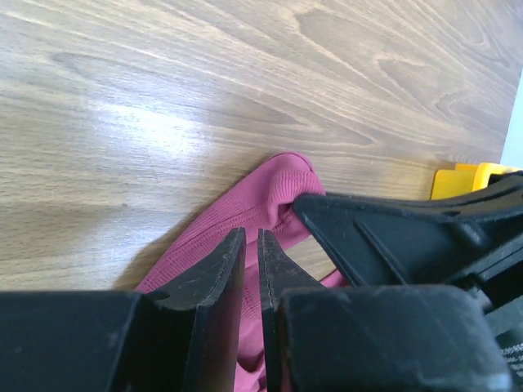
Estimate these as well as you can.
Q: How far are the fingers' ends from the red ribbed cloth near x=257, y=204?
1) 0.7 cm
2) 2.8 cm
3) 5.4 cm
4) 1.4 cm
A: 3)
